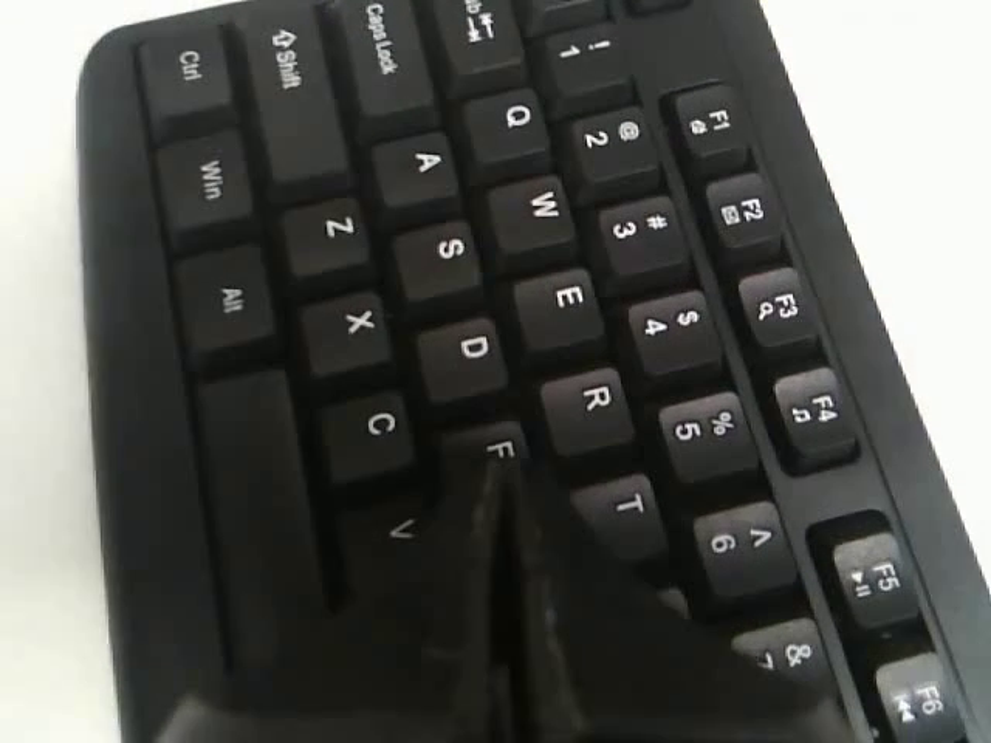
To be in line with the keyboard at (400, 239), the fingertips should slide 19 millimeters to the left.
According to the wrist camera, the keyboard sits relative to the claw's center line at 42 millimeters up.
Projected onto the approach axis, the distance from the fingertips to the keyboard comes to 38 millimeters.
